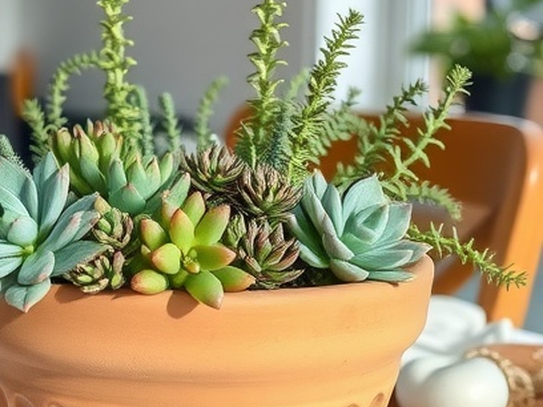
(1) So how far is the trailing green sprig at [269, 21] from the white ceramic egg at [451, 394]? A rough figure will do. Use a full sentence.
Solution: The actual distance between the trailing green sprig at [269, 21] and the white ceramic egg at [451, 394] is close to 33 centimetres.
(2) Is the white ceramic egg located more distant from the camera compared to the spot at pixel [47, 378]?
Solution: yes
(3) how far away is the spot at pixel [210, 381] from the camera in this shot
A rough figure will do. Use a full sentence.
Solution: The estimated depth of the spot at pixel [210, 381] from the camera is 116 centimetres.
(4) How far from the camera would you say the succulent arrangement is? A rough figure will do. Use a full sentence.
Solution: From the lens, the succulent arrangement is about 123 centimetres away.
